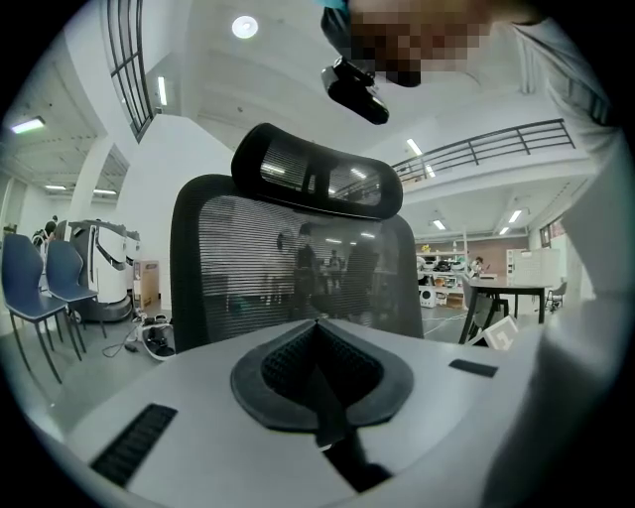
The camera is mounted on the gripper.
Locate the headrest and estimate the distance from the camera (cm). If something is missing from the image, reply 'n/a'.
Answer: x=317, y=174, 27.6 centimeters
